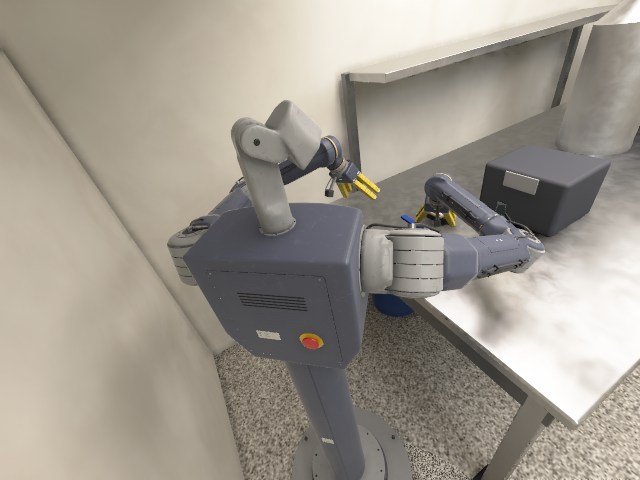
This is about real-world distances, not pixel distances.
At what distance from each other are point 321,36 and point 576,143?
143.4 centimetres

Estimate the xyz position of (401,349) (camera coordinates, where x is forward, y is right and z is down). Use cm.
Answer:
(175.3, 50.4, 67.7)

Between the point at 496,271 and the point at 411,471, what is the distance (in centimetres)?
112.2

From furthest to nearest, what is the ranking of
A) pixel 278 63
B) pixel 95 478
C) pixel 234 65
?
1. pixel 278 63
2. pixel 234 65
3. pixel 95 478

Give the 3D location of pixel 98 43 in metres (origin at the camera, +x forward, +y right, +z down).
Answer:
(1.010, -0.789, -0.700)

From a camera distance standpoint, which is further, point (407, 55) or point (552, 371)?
point (407, 55)

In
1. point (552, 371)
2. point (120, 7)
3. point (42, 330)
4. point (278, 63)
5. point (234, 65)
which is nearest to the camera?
point (42, 330)

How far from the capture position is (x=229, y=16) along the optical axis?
1.151 meters

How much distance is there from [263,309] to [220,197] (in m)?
1.085

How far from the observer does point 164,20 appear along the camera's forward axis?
3.493ft

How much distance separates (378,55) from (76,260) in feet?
5.325

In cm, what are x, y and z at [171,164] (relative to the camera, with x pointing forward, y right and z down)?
(129.3, -67.7, -34.4)

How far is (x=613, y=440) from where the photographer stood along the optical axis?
4.093 ft

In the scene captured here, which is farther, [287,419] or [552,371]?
[287,419]

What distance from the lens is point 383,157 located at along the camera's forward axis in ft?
6.118

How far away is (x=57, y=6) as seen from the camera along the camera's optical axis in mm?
928

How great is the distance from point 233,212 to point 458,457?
1.495 meters

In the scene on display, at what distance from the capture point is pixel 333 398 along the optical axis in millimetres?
749

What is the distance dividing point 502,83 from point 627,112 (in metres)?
0.934

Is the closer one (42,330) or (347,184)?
(42,330)

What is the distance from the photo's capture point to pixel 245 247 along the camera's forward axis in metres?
0.486

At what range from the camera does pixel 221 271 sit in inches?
19.26

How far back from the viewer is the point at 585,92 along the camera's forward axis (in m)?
1.393
